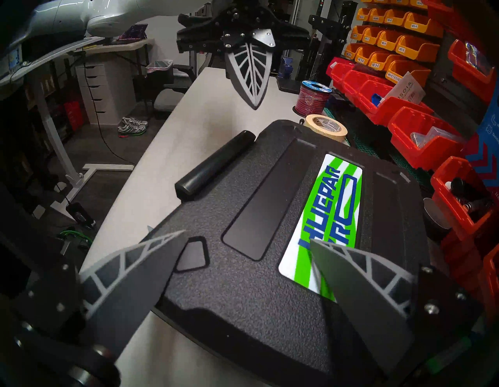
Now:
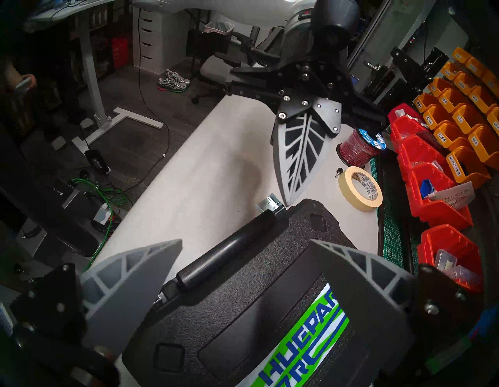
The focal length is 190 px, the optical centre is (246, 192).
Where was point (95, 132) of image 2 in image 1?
[71, 191]
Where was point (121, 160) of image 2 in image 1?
[103, 209]
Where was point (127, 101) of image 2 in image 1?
[94, 156]
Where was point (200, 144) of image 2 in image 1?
[173, 129]
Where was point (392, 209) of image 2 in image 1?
[360, 139]
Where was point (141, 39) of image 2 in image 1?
[92, 95]
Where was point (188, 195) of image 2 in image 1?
[174, 162]
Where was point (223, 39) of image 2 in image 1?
[167, 76]
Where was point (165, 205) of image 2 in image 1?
[156, 174]
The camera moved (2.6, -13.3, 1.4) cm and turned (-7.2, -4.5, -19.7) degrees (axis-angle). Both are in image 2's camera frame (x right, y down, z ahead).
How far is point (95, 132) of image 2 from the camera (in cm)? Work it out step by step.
Same point in image 1: (71, 191)
Lens distortion: too large to triangulate
Estimated depth ≈ 128.9 cm
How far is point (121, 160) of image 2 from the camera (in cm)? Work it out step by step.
Same point in image 1: (103, 209)
Lens distortion: too large to triangulate
Estimated depth ≈ 125.9 cm
